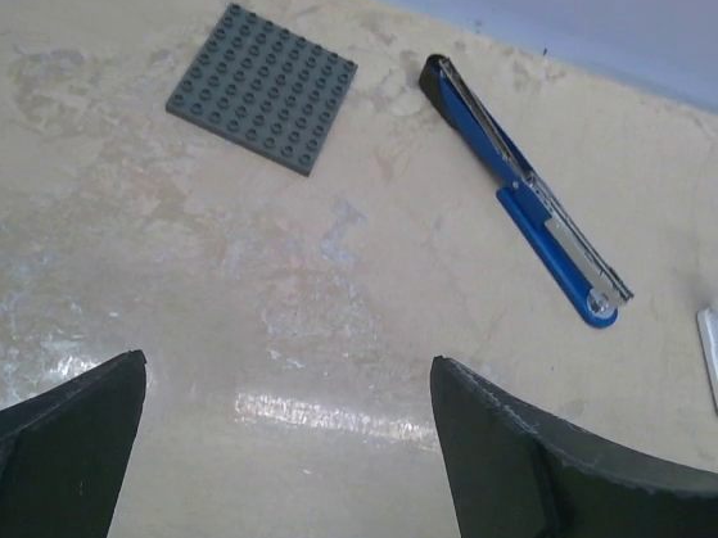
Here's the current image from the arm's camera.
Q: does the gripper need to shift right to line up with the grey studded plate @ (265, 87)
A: Nope.
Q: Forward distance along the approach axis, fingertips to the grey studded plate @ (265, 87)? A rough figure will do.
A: About 33 cm along the axis.
